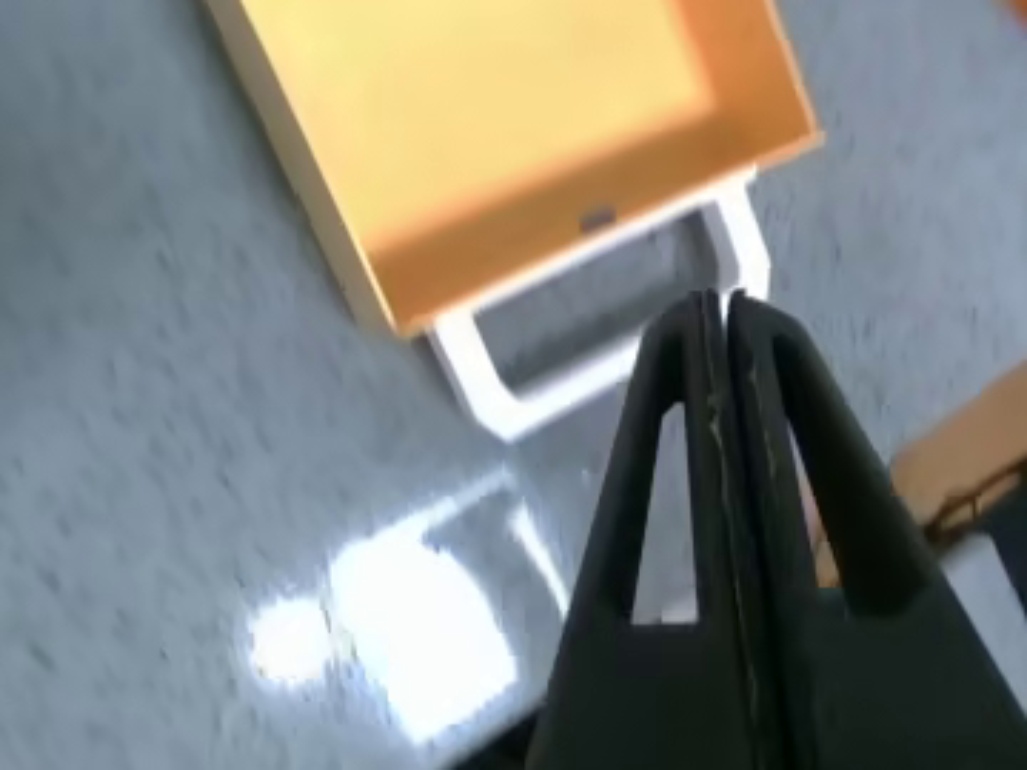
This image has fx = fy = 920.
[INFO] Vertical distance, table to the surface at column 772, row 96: 4 centimetres
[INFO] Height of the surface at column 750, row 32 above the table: 4 centimetres
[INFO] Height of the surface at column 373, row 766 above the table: 0 centimetres
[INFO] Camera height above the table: 36 centimetres
